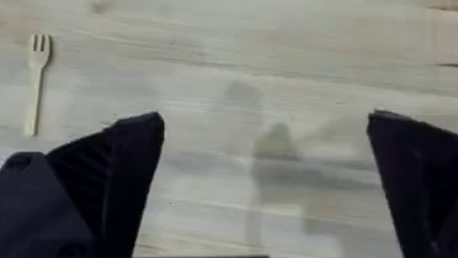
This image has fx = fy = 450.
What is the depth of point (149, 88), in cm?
49.6
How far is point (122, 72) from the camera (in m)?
0.500
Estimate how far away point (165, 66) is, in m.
0.497
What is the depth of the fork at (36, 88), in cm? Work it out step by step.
Real size ≈ 11.2 cm
Endpoints: (34, 135), (40, 35)
Size in pixels = √((40 − 34)² + (135 − 35)²) = 100 px
Depth = focal length × real size ÷ size in pixels = 450 × 11.2 ÷ 100 = 50.4 cm
